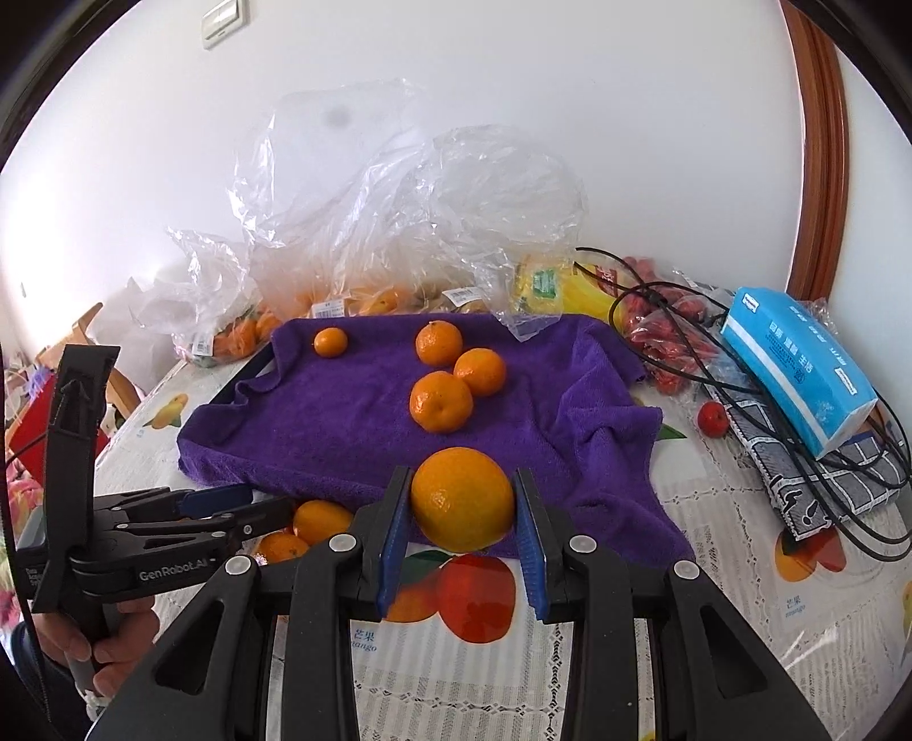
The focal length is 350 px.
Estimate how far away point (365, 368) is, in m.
0.334
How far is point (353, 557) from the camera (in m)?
0.072
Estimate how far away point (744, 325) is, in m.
0.232
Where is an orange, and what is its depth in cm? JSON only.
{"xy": [461, 499], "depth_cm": 9.9}
